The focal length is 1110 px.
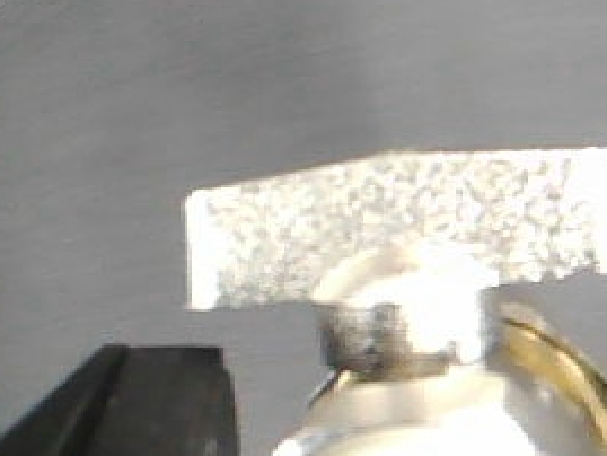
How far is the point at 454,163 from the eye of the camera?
0.135 metres

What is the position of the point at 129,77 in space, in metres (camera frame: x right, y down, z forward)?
(-0.041, -0.036, 0.267)

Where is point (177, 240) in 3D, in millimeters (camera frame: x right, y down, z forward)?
(-29, 3, 269)

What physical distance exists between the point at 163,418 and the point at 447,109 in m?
0.167

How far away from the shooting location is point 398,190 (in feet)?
0.448

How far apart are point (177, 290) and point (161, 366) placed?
159 mm

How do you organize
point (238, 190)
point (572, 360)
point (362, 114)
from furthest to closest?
1. point (362, 114)
2. point (238, 190)
3. point (572, 360)

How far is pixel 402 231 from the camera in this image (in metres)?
0.133

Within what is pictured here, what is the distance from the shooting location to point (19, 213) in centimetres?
27.2

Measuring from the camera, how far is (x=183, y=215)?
0.268 metres

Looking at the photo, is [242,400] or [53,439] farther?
[242,400]

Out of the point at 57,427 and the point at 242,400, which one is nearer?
the point at 57,427

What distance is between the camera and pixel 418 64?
25.9cm

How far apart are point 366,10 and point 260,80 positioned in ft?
0.099

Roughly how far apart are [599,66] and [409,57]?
0.147 feet

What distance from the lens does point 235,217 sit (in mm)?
150

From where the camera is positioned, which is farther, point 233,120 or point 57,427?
point 233,120

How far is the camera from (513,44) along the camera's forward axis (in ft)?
0.842

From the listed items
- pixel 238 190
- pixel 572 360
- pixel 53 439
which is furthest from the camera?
pixel 238 190

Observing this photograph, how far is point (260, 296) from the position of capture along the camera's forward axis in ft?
0.473

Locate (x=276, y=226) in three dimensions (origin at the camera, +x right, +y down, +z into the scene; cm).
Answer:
(-0.3, 0.0, 14.6)

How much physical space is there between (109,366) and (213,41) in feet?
0.538

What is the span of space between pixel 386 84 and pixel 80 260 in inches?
3.27
